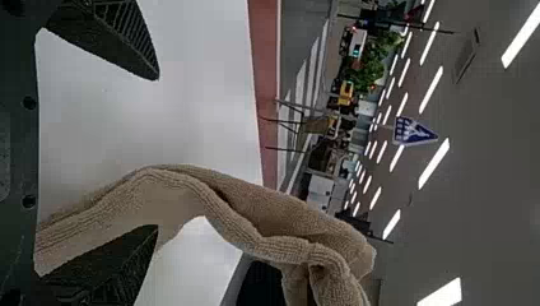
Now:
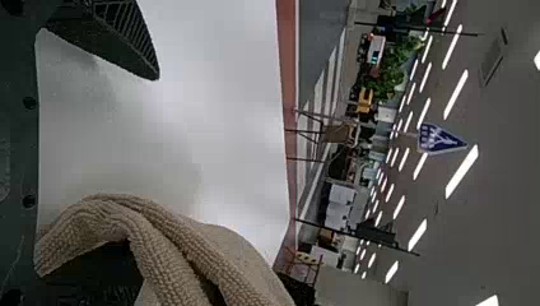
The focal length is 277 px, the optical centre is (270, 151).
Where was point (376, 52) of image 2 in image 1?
[357, 46]
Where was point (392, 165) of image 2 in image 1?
[371, 157]
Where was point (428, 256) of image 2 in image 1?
[402, 244]
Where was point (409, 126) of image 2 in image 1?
[388, 120]
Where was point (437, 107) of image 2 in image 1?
[414, 102]
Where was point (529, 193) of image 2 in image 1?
[491, 183]
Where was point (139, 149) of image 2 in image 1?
[109, 111]
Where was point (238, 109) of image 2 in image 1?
[208, 85]
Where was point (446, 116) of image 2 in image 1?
[422, 110]
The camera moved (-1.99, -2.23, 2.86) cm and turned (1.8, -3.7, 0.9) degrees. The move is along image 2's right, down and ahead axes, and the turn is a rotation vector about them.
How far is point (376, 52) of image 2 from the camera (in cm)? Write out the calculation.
Same point in image 1: (357, 46)
Lens distortion: small
Without the rotation = (357, 46) rotated by (-1.8, 3.7, -0.9) degrees = (374, 52)
Shift in x = 374 - 376 = -2 px, too small to triangulate
Depth ≈ 790.8 cm
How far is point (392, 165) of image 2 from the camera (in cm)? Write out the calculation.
Same point in image 1: (371, 157)
Lens distortion: small
Without the rotation = (371, 157) rotated by (-1.8, 3.7, -0.9) degrees = (392, 164)
Shift in y = 164 - 165 = -1 px, too small to triangulate
Depth ≈ 921.7 cm
